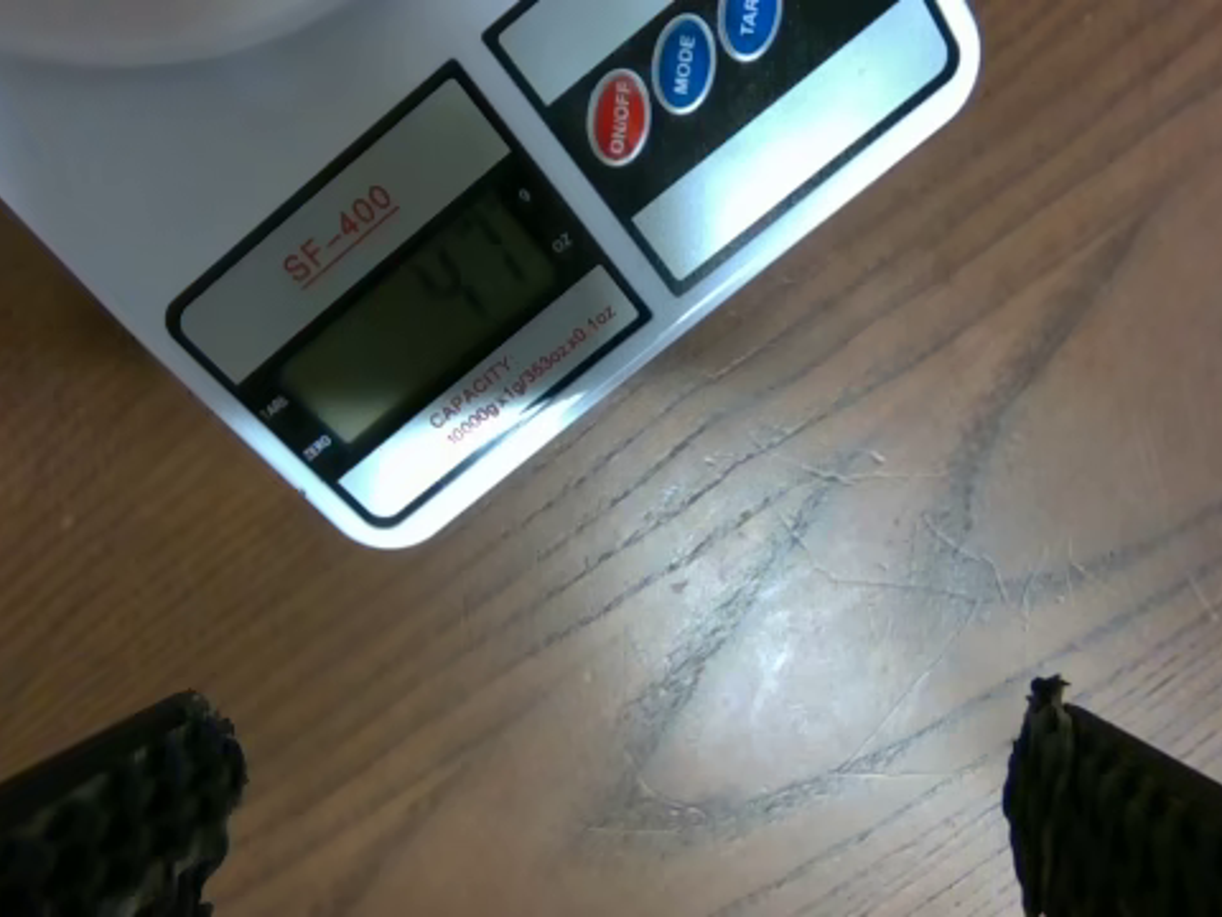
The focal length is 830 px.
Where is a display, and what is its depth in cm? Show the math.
Pixel: (462, 291)
Edge pixels: (312, 409), (530, 236)
Apparent size = sqrt((530 - 312)**2 + (409 - 236)**2) = 278 px
Physical size ~ 5.1 cm
Depth = focal length * physical size / apparent size = 830 * 5.1 / 278 = 15.2 cm
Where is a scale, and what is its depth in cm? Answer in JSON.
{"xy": [406, 215], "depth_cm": 14.3}
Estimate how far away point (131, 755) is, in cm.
8.0
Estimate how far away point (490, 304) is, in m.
0.150
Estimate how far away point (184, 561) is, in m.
0.175
